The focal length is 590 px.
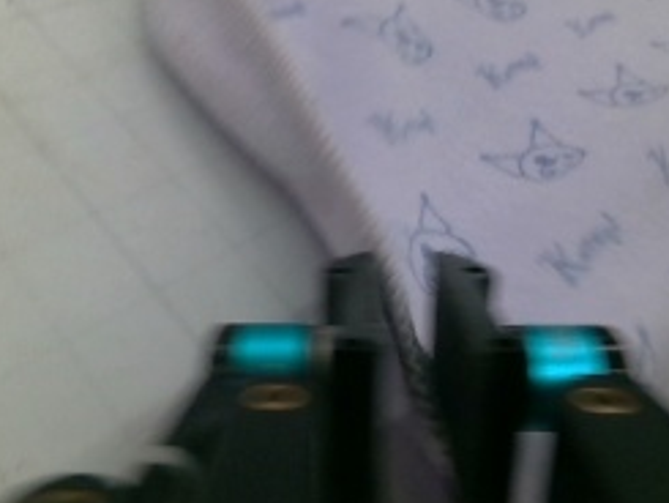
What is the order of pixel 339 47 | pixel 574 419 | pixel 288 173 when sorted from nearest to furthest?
pixel 574 419, pixel 288 173, pixel 339 47

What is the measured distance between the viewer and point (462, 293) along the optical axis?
8.9cm

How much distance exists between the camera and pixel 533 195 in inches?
6.25

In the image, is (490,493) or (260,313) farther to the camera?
(260,313)

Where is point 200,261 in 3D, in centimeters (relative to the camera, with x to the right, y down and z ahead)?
(-2.9, 0.2, 13.1)

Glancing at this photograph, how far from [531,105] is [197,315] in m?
0.122

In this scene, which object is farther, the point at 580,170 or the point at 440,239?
the point at 580,170

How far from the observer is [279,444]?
6.0 centimetres

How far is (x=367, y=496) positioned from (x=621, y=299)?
85 mm

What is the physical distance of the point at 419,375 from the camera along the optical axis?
98 millimetres

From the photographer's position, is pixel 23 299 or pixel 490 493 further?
pixel 23 299

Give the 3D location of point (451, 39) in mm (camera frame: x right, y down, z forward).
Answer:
(39, -69, 196)

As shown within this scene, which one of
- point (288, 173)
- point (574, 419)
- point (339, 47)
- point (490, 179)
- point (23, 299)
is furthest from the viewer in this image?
point (339, 47)

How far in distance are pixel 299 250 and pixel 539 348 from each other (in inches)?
2.65

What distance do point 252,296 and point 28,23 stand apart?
0.338 ft

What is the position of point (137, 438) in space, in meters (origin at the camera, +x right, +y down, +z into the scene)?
(-0.036, 0.034, 0.106)

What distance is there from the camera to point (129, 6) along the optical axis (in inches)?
6.92

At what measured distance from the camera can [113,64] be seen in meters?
0.160

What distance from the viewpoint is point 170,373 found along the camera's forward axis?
115 mm

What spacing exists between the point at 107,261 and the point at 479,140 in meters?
0.104

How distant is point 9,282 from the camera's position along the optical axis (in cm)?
11.9

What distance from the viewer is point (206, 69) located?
15.7cm

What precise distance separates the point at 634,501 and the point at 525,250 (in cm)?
9.1
